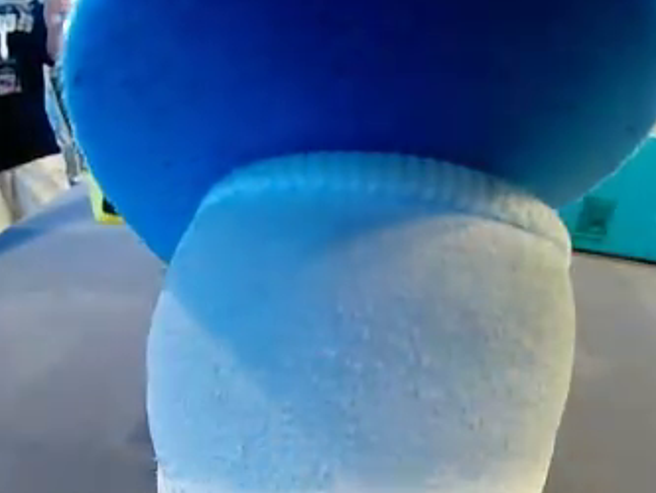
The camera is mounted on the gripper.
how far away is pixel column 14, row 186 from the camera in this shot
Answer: 104.6 cm
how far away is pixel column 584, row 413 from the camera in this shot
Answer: 16.4 cm
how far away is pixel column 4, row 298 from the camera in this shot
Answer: 25.8 cm
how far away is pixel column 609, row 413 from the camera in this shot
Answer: 16.3 cm
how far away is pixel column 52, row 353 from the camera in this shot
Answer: 19.7 cm
